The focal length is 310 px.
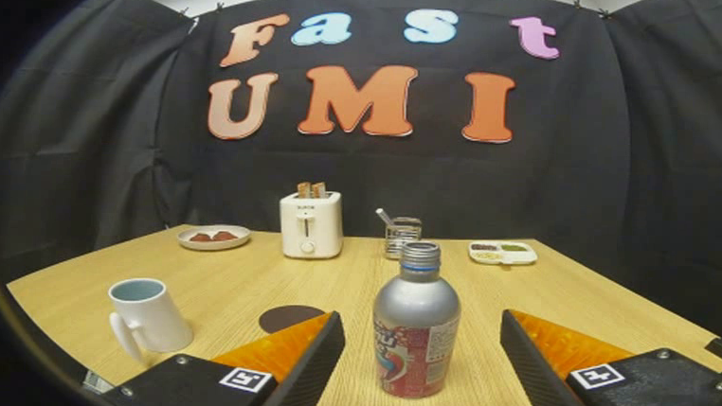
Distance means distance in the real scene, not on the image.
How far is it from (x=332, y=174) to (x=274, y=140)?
0.804ft

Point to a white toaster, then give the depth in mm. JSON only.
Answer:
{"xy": [311, 224], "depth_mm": 644}

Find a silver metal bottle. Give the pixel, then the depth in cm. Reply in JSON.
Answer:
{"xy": [416, 323], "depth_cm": 19.8}

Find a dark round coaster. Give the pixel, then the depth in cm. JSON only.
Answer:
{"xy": [288, 317], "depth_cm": 40.2}

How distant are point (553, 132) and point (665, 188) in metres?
0.44

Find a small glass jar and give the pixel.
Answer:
[402,236]

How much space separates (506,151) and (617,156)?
15.81 inches

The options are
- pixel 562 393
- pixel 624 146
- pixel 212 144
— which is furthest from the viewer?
pixel 212 144

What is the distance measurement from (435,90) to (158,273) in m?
0.92

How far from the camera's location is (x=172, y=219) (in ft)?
3.49

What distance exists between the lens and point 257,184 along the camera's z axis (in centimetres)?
100.0

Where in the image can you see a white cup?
(146, 318)

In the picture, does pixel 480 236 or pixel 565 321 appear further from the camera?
pixel 480 236

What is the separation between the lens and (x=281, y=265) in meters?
0.64

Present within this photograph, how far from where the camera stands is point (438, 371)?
21.2 centimetres

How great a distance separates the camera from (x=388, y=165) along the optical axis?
903 mm

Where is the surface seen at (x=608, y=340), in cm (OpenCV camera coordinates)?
(29.4, 20.1, 24.3)

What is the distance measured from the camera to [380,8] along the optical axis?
838mm

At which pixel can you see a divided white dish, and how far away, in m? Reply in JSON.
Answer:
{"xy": [502, 252], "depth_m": 0.629}

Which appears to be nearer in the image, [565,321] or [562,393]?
[562,393]

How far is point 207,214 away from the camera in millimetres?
1061

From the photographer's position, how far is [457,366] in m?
0.27

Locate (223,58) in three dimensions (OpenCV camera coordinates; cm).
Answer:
(-57.2, -63.7, 97.6)
